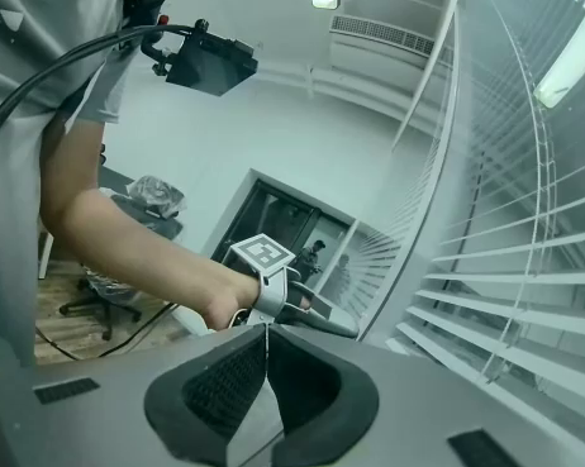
By my estimate, the point at (227, 238) is 2.24 m from the camera.
By my estimate, the point at (307, 219) is 2.12 m from the camera.
By my estimate, the point at (175, 292) is 0.18 m from the camera.
By my estimate, the point at (106, 337) is 0.87 m from the camera.
By my estimate, the point at (108, 181) is 1.49 m from the camera.
By my estimate, the point at (361, 98) is 1.58 m from the camera.
As the crow flies, the point at (227, 238) to the point at (358, 185) is 1.60 m.
The point at (358, 185) has a depth from the camera of 1.86 m.
